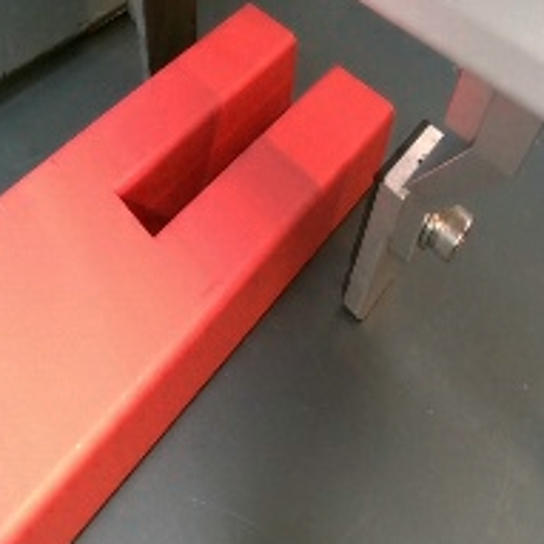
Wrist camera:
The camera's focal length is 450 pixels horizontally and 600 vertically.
1. depth from camera for the surface at (357, 75)
In centimetres, please.
Roughly 18.2 cm.
2. Distance, the surface at (377, 428) to the surface at (89, 66)? In centimetres, please.
Roughly 15.0 cm.
3. Is the surface at (115, 69) set back farther from the camera than the surface at (388, 485)?
Yes.
4. Can you tell me which is farther away, the surface at (169, 27) or the surface at (377, 428)?
The surface at (169, 27).
5. how about the surface at (89, 66), is it farther than 29 cm from the camera
No.
6. From this vantage point, how far off is the surface at (437, 109)? In centimetres, please.
Roughly 17.5 cm.
